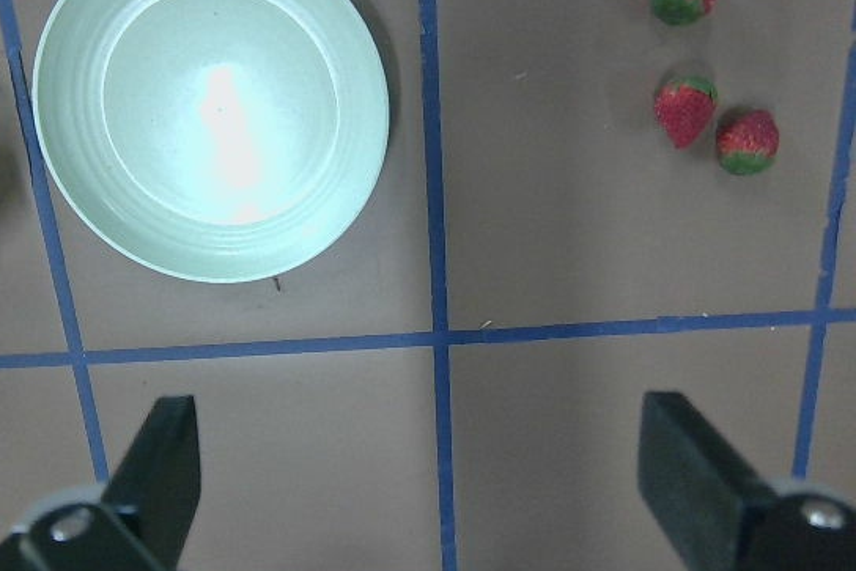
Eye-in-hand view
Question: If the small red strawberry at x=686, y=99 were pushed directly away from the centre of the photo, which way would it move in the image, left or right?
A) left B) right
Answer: B

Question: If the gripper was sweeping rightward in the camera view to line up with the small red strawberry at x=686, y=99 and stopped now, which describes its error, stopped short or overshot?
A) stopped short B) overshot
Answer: A

